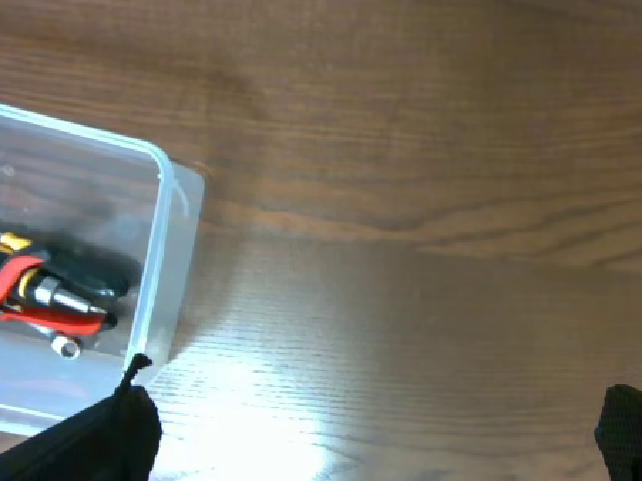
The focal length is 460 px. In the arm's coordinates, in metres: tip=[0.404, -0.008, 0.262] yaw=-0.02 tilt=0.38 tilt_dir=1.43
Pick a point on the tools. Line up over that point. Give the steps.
Tools: pixel (39, 285)
Spot straight below the gripper: (360, 281)
Error right in the image ≈ -0.230 m
Error up in the image ≈ 0.000 m
Image right, in the arm's axes = (cos(yaw), sin(yaw)) = (cos(-0.02), sin(-0.02)) = (1.000, -0.020)
Image up, in the arm's axes = (-sin(yaw), cos(yaw)) = (0.020, 1.000)
Move = error right · image right + error up · image up = -0.230 · (1.000, -0.020) + 0.000 · (0.020, 1.000) = (-0.230, 0.005) m
Goal = tip + move = (0.404, -0.008) + (-0.230, 0.005) = (0.174, -0.003) m
Length of the move = √((-0.230)² + 0.005²) = 0.230 m
Already lined up (within 0.02 m)? 0.230 ≥ 0.02, so no
